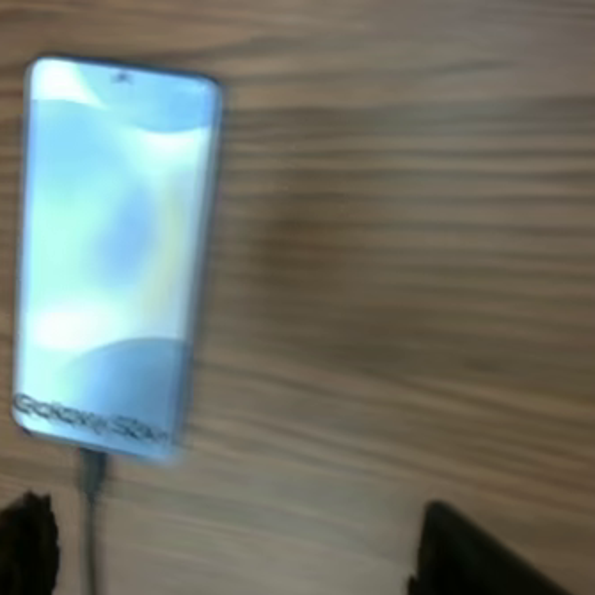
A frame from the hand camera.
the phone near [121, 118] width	2.9 inches
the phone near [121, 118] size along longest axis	6.2 inches
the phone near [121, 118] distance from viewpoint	8.4 inches
